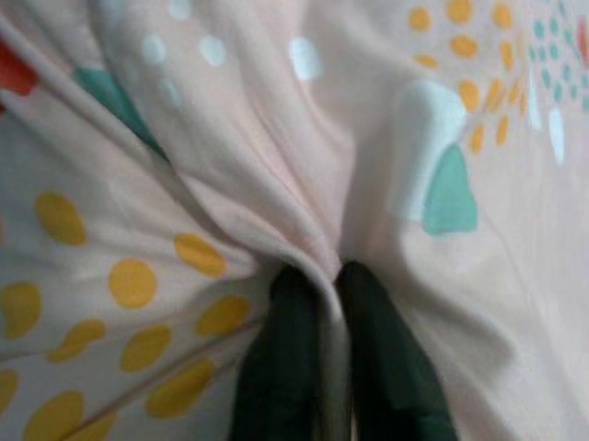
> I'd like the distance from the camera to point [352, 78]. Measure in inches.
In this image, the depth of point [352, 78] is roughly 3.9 in.
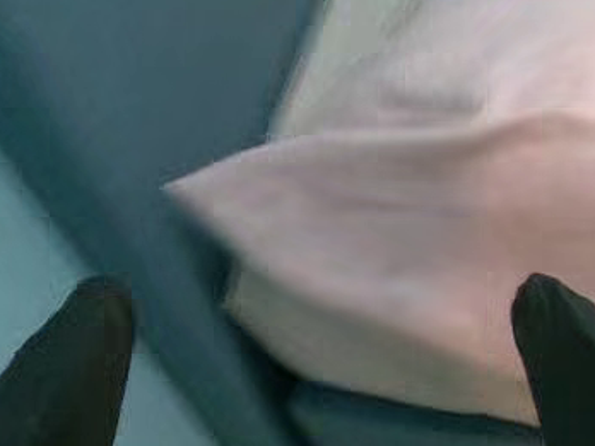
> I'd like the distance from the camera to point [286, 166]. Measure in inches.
In this image, the depth of point [286, 166] is roughly 20.0 in.
